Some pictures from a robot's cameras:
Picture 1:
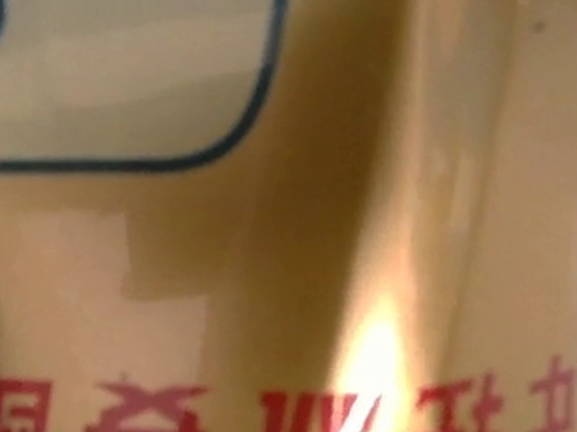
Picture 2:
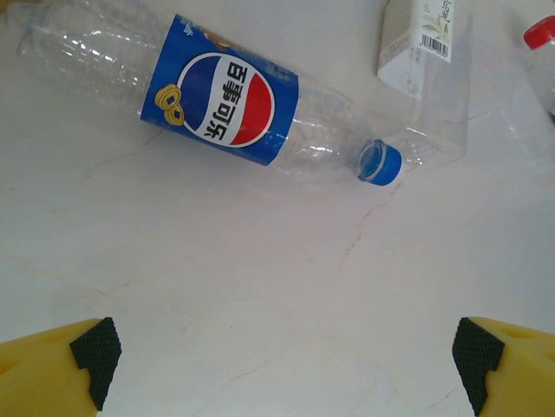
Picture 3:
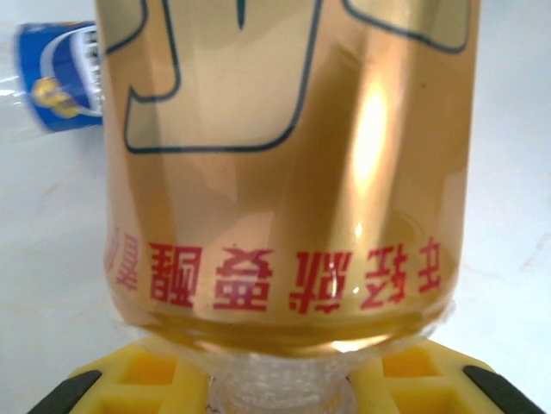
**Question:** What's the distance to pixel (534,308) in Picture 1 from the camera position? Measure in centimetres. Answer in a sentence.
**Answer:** I'd estimate 9.4 centimeters.

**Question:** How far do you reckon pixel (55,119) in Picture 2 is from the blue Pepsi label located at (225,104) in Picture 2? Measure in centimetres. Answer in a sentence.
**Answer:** They're about 9.9 centimeters apart.

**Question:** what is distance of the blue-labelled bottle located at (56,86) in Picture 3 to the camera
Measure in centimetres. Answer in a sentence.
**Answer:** That's 16.9 centimeters.

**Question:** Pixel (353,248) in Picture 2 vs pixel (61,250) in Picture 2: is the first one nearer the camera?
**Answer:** No.

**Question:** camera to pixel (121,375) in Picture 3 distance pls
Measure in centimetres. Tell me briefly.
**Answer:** About 6.1 centimeters.

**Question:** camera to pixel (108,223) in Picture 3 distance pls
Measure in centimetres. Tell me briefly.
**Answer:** 19.6 centimeters, roughly.

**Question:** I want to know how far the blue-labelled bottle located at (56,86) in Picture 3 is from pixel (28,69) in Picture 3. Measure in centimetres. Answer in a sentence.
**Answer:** I get 1.4 centimeters.

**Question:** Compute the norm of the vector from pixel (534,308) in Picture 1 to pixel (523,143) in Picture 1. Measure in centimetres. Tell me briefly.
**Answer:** Estimated: 2.0 centimeters.

